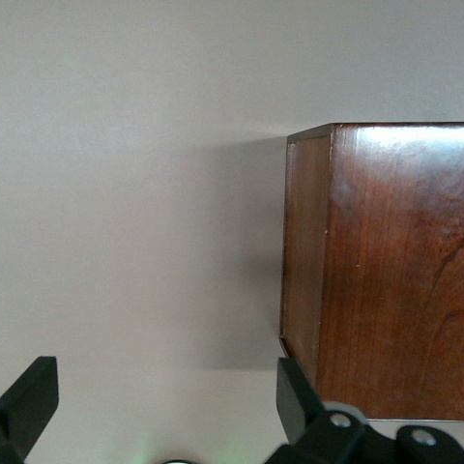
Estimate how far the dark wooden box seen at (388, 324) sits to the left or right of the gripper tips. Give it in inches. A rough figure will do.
Right: 9 in

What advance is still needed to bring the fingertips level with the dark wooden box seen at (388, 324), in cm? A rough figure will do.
25 cm

